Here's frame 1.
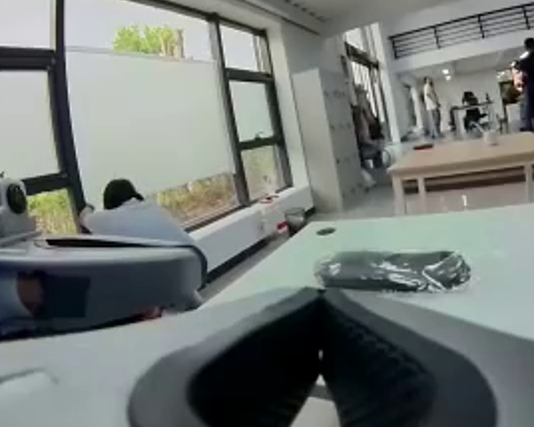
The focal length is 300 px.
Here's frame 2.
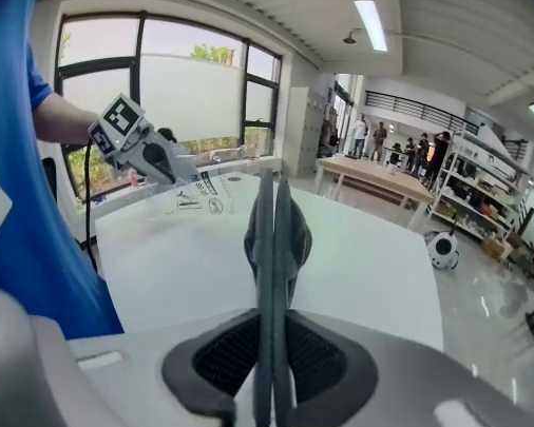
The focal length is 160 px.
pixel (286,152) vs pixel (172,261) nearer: pixel (172,261)
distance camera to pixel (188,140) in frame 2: 2.2 m
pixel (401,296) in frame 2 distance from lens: 0.2 m
